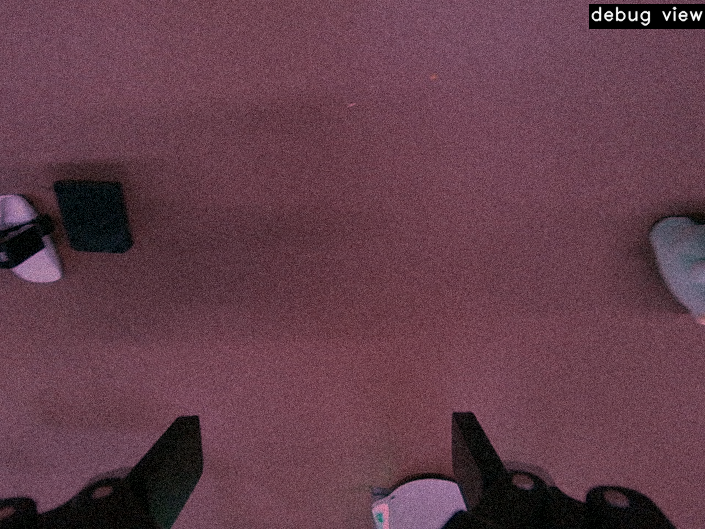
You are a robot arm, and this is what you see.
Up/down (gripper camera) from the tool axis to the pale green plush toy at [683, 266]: up
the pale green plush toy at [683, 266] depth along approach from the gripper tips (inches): 9.6
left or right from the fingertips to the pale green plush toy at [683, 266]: right
